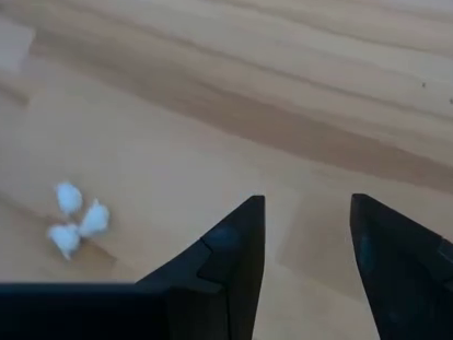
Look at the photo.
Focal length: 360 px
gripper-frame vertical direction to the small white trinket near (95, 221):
down
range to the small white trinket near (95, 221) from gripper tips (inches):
8
